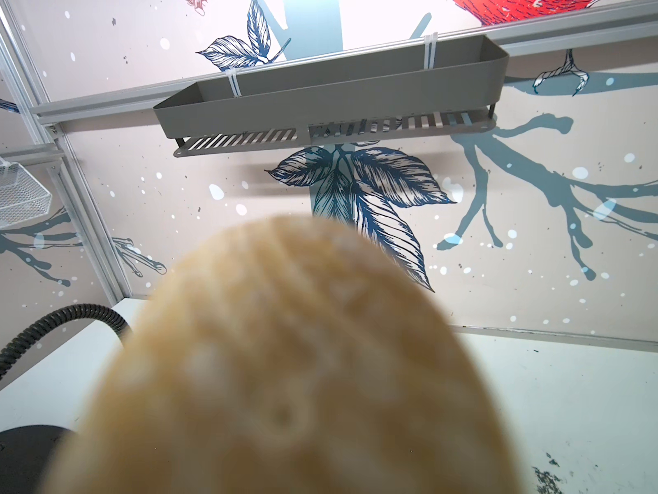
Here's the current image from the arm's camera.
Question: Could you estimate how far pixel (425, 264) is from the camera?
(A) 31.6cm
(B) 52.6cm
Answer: B

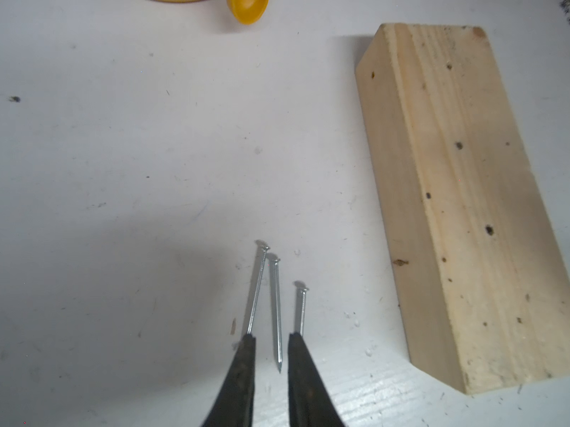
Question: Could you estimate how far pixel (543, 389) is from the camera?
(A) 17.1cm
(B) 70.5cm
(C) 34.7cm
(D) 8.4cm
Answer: A

